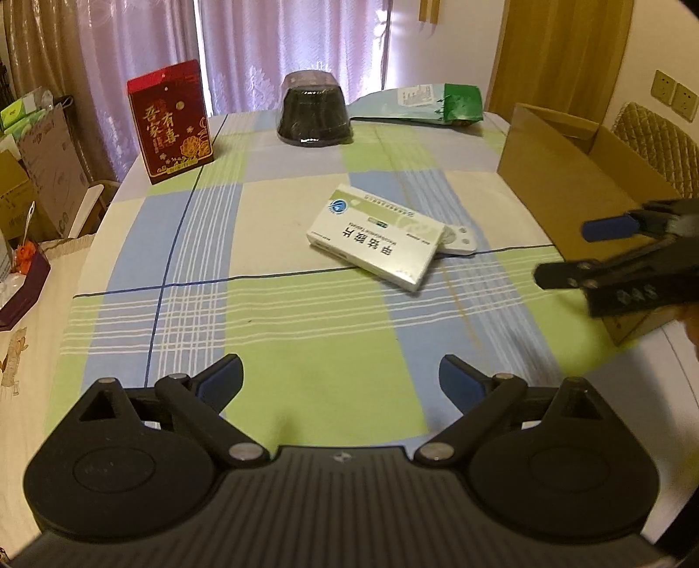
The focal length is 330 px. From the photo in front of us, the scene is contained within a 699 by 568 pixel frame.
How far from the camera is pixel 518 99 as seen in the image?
0.648 meters

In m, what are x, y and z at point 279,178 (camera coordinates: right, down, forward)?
(-0.085, -0.137, 0.422)

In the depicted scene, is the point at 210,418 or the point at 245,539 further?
the point at 210,418

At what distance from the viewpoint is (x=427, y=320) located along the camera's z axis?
0.928 feet

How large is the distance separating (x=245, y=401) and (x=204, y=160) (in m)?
0.370

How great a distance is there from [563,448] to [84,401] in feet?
0.403

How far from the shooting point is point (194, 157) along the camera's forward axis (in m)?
0.425

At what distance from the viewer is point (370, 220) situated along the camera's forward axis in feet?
1.022

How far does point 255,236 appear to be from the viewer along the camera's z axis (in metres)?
0.345

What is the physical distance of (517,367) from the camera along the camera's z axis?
24.9 centimetres

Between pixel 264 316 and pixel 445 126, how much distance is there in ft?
1.709

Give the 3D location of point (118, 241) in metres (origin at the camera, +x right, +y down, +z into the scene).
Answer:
(-0.277, -0.047, 0.334)

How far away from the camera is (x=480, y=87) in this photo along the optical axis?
66.7 cm

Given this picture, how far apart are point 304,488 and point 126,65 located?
5.237 feet

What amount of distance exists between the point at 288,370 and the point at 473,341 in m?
0.160

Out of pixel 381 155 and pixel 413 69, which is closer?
pixel 381 155

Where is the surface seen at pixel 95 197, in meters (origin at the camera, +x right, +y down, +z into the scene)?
(-0.954, -0.317, 0.964)

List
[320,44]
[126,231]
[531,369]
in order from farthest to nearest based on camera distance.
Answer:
[320,44]
[126,231]
[531,369]

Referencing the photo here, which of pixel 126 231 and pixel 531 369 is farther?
pixel 126 231

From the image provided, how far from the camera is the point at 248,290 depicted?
29.6 centimetres

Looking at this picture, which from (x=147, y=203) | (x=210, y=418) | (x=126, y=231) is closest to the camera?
(x=210, y=418)

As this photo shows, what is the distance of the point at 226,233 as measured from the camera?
348 millimetres

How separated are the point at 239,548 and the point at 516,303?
0.324 meters
